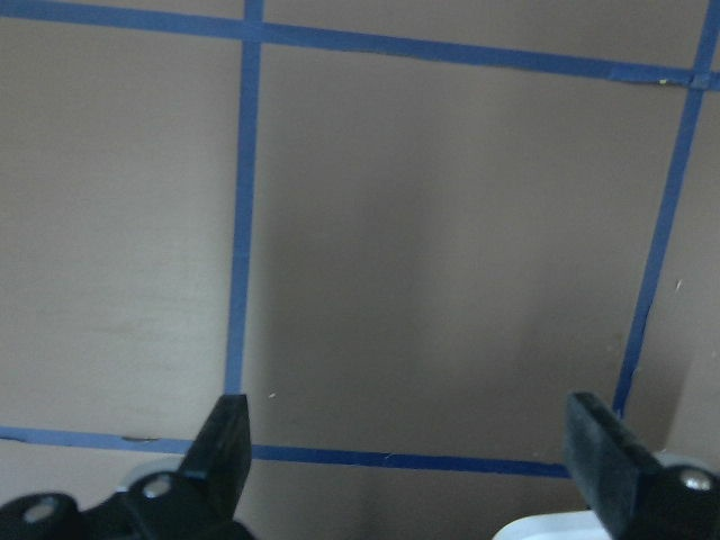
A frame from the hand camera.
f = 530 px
Along the viewing direction, how far away is the spot at pixel (209, 243) (inches)? Number only.
11.7
What's the distance from my viewpoint to the spot at pixel (530, 245) (inches)? Number only.
12.0
Camera distance of the spot at pixel (695, 43) (inches)? Number only.
11.2
